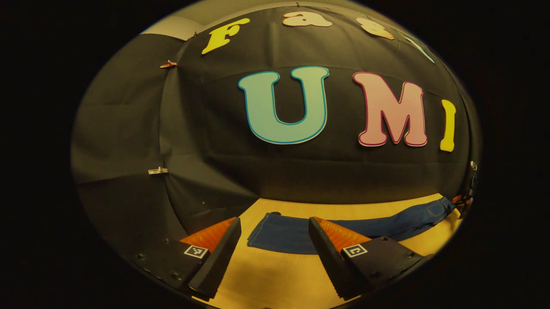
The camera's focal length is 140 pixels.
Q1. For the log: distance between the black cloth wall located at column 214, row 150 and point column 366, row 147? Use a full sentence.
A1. The estimated distance from point column 366, row 147 to the black cloth wall located at column 214, row 150 is 62.7 cm.

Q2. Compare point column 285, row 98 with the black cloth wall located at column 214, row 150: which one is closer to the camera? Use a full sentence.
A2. Checking point column 285, row 98 against the black cloth wall located at column 214, row 150, the one with less depth is point column 285, row 98.

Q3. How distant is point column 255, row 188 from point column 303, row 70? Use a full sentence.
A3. A string stretched from point column 303, row 70 to point column 255, row 188 would measure 59.9 cm.

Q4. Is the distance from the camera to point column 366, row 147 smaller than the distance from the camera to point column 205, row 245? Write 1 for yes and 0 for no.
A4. 0

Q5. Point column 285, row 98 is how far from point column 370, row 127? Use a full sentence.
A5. The straight-line distance between point column 370, row 127 and point column 285, row 98 is 31.1 cm.

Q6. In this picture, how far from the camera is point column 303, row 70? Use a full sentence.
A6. In camera coordinates, point column 303, row 70 has a depth of 38.3 cm.

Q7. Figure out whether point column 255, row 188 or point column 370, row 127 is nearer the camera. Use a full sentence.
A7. Looking at point column 370, row 127 and point column 255, row 188, what sits nearer the lens is point column 370, row 127.

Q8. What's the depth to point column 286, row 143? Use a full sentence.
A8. In this image, the depth of point column 286, row 143 is roughly 48.1 cm.

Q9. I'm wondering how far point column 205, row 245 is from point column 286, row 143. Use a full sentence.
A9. As the crow flies, point column 286, row 143 to point column 205, row 245 is 43.4 cm.

